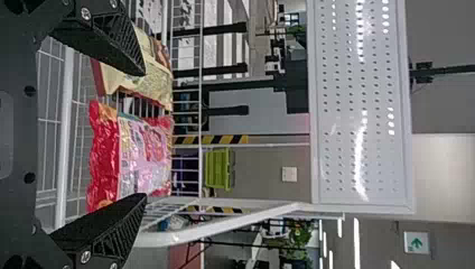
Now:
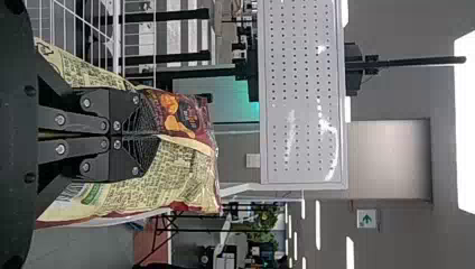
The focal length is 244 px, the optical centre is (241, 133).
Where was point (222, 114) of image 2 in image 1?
[258, 127]
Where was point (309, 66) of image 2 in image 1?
[366, 75]
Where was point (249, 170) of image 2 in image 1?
[285, 184]
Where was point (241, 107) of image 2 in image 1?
[278, 119]
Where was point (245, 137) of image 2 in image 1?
[281, 150]
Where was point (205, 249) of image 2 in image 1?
[237, 263]
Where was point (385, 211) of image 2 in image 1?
[439, 235]
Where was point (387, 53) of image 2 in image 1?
[437, 60]
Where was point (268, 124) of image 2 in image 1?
[319, 138]
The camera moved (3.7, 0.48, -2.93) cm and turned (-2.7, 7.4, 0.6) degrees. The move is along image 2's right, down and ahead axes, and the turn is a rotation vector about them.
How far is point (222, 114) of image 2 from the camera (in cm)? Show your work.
Match in image 1: (258, 127)
Lens distortion: small
Without the rotation = (258, 127) rotated by (2.7, -7.4, -0.6) degrees = (226, 115)
Shift in x = 226 - 222 = 4 px, too small to triangulate
Estimated depth ≈ 224.9 cm
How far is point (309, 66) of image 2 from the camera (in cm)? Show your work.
Match in image 1: (366, 75)
Lens distortion: small
Without the rotation = (366, 75) rotated by (2.7, -7.4, -0.6) degrees = (329, 65)
Shift in x = 329 - 309 = 20 px
Pixels from centre = 329 - 241 = 88 px
Depth = (focal length · move right - pixels from centre · move ahead) / shift = (244 · 3.7 - 88 · (-2.93)) / 20 = (902.8 - (-257.84)) / 20 = 1160.64 / 20 = 58.0 cm
